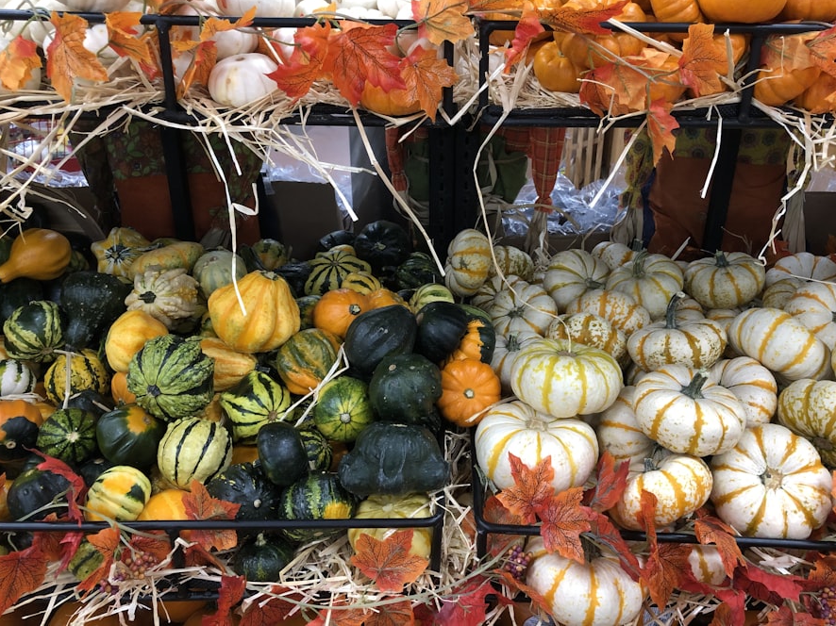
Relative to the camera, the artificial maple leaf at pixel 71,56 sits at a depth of 66 cm.
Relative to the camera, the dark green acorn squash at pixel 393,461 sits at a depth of 72 cm.
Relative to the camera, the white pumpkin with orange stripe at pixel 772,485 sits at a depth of 73 cm.
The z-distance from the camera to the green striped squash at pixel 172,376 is 76 cm.
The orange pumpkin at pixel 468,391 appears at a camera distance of 81 cm.
